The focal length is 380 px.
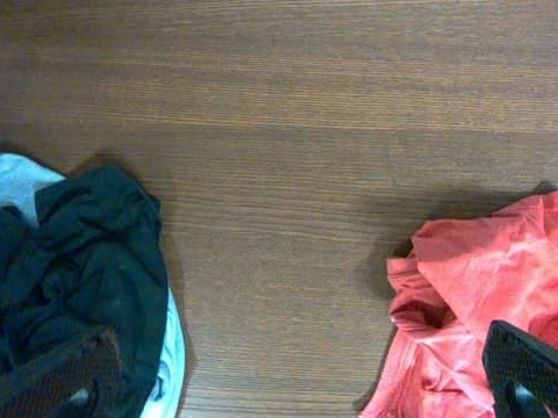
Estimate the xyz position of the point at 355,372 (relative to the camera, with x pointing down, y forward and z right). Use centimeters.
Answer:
(14.7, 33.4, 6.9)

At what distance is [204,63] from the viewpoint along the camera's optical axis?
0.371 meters

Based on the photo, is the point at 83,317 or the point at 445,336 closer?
the point at 445,336

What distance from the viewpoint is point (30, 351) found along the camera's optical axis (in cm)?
32.2

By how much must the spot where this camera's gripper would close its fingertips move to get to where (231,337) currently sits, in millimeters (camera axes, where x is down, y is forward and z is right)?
(85, 257, -49)

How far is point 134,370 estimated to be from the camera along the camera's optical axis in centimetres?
33.3

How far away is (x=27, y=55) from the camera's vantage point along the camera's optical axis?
400mm

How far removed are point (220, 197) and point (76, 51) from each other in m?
0.213

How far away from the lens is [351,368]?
1.097 ft

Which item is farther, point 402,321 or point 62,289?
point 62,289

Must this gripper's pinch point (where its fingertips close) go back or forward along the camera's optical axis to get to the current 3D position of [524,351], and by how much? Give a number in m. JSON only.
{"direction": "back", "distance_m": 0.020}

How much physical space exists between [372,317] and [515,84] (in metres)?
0.248

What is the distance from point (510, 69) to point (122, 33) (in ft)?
1.226

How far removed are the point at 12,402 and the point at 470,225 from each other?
302 millimetres

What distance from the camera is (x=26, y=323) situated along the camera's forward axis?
12.93 inches

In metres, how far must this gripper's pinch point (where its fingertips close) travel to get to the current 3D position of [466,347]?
0.250

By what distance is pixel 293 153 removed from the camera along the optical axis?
0.353 meters

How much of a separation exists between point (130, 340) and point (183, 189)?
141 mm

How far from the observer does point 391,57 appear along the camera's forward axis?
34.4cm

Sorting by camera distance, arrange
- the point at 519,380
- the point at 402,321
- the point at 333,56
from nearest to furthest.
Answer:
the point at 519,380 → the point at 402,321 → the point at 333,56

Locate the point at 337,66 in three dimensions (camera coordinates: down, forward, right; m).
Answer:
(-0.134, 0.351, 0.055)

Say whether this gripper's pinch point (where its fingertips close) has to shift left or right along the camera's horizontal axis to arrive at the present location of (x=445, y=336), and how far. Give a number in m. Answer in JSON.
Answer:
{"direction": "right", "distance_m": 0.123}

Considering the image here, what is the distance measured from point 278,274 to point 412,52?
0.240 m

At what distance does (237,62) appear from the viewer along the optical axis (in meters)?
0.366

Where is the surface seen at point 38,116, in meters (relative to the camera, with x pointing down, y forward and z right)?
(-0.093, 0.393, -0.240)

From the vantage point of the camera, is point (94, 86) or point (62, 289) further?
point (94, 86)

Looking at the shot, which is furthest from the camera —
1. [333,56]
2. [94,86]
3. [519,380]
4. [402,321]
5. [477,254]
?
[94,86]
